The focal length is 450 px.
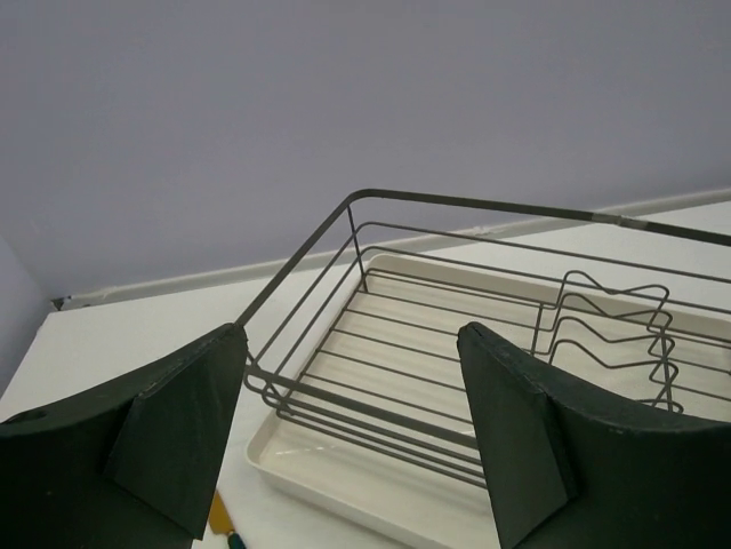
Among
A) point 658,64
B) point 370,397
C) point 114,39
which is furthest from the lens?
point 658,64

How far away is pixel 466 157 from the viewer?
0.591 metres

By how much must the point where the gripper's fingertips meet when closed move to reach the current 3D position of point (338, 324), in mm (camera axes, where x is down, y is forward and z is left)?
(29, 317, 25)

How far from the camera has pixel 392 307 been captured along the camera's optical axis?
0.489 metres

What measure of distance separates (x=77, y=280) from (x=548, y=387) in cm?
67.9

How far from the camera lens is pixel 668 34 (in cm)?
53.2

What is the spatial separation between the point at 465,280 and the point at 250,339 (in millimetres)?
253

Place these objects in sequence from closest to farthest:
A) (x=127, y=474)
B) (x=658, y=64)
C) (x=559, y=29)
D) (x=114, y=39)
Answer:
(x=127, y=474), (x=114, y=39), (x=559, y=29), (x=658, y=64)

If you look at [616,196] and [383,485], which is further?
[616,196]

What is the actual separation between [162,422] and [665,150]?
74.9 centimetres

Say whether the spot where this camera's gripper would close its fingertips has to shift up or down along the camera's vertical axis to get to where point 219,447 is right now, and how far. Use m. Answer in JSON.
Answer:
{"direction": "down", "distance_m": 0.030}

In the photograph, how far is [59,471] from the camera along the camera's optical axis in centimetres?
6.2

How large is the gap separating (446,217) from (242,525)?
1.511 ft

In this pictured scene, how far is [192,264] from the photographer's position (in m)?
0.623

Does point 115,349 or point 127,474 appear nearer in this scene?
point 127,474

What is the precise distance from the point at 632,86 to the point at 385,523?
58.8 centimetres

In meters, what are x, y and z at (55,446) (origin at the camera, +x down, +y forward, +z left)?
(0.023, 0.061, 0.043)

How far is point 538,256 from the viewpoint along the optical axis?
1.936 ft

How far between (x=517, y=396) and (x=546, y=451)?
0.64 inches

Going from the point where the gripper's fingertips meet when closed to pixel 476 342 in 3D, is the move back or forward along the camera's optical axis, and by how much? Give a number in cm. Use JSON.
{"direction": "back", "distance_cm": 2.2}

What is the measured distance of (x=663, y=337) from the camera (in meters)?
0.427

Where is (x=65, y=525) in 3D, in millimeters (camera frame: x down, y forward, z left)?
(36, 66, 45)

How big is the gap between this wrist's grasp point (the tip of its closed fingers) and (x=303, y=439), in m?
0.268

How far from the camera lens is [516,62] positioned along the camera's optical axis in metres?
0.523

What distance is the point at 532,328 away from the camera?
45.6 cm

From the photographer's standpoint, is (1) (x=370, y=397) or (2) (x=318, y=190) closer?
(1) (x=370, y=397)

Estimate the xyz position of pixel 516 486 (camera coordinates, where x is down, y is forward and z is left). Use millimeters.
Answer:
(44, 94, -32)
